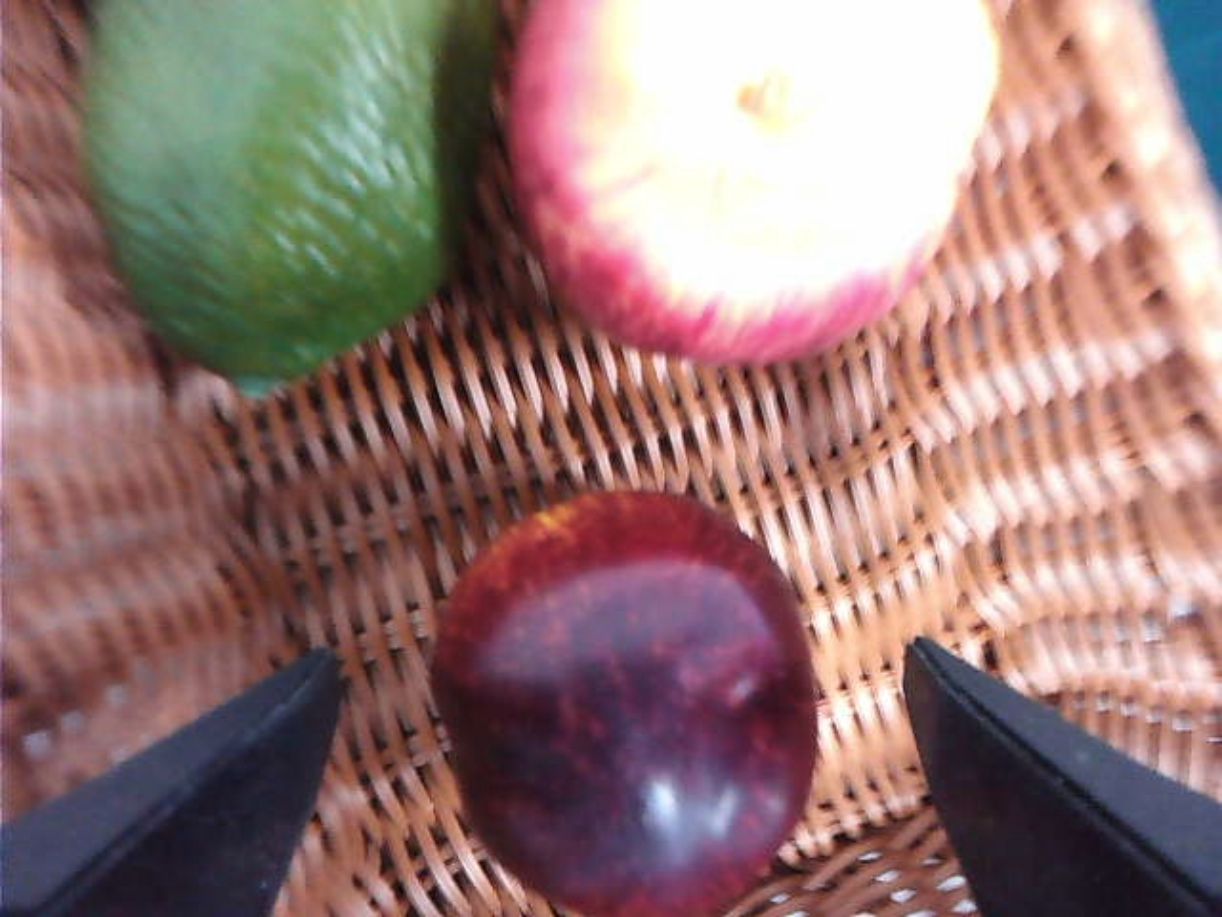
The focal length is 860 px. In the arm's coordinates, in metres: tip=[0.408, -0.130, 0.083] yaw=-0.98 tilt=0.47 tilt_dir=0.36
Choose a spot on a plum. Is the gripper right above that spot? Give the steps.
Plum: at (629, 709)
Where the gripper would land: (632, 668)
Error right in the image: about -0.002 m
Error up in the image: about -0.005 m
Image right, in the arm's axes = (cos(yaw), sin(yaw)) = (cos(-0.98), sin(-0.98)) = (0.557, -0.830)
Image up, in the arm's axes = (-sin(yaw), cos(yaw)) = (0.830, 0.557)
Move = error right * image right + error up * image up = -0.002 * (0.557, -0.830) + (-0.005) * (0.830, 0.557) = (-0.005, -0.001) m
Target = tip + move = (0.408, -0.130) + (-0.005, -0.001) = (0.403, -0.131) m
Length of the move = sqrt((-0.005)^2 + (-0.001)^2) = 0.005 m
Lined up (within 0.02 m)? 0.005 < 0.02, so yes
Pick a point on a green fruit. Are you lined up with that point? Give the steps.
Green fruit: at (270, 161)
Where the gripper would land: (632, 668)
Error right in the image: about -0.049 m
Error up in the image: about 0.068 m
Image right, in the arm's axes = (cos(yaw), sin(yaw)) = (cos(-0.98), sin(-0.98)) = (0.557, -0.830)
Image up, in the arm's axes = (-sin(yaw), cos(yaw)) = (0.830, 0.557)
Move = error right * image right + error up * image up = -0.049 * (0.557, -0.830) + 0.068 * (0.830, 0.557) = (0.029, 0.079) m
Target = tip + move = (0.408, -0.130) + (0.029, 0.079) = (0.437, -0.051) m
Length of the move = sqrt(0.029^2 + 0.079^2) = 0.084 m
Lined up (within 0.02 m)? 0.084 >= 0.02, so no
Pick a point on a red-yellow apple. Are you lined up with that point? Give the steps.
Red-yellow apple: at (755, 155)
Where the gripper would land: (632, 668)
Error right in the image: about 0.013 m
Error up in the image: about 0.067 m
Image right, in the arm's axes = (cos(yaw), sin(yaw)) = (cos(-0.98), sin(-0.98)) = (0.557, -0.830)
Image up, in the arm's axes = (-sin(yaw), cos(yaw)) = (0.830, 0.557)
Move = error right * image right + error up * image up = 0.013 * (0.557, -0.830) + 0.067 * (0.830, 0.557) = (0.063, 0.027) m
Target = tip + move = (0.408, -0.130) + (0.063, 0.027) = (0.471, -0.103) m
Length of the move = sqrt(0.063^2 + 0.027^2) = 0.069 m
Lined up (within 0.02 m)? 0.069 >= 0.02, so no
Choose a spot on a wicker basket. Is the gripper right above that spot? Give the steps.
Wicker basket: at (955, 440)
Where the gripper would land: (632, 668)
Error right in the image: about 0.070 m
Error up in the image: about 0.038 m
Image right, in the arm's axes = (cos(yaw), sin(yaw)) = (cos(-0.98), sin(-0.98)) = (0.557, -0.830)
Image up, in the arm's axes = (-sin(yaw), cos(yaw)) = (0.830, 0.557)
Move = error right * image right + error up * image up = 0.070 * (0.557, -0.830) + 0.038 * (0.830, 0.557) = (0.071, -0.037) m
Target = tip + move = (0.408, -0.130) + (0.071, -0.037) = (0.479, -0.167) m
Length of the move = sqrt(0.071^2 + (-0.037)^2) = 0.080 m
Lined up (within 0.02 m)? 0.080 >= 0.02, so no
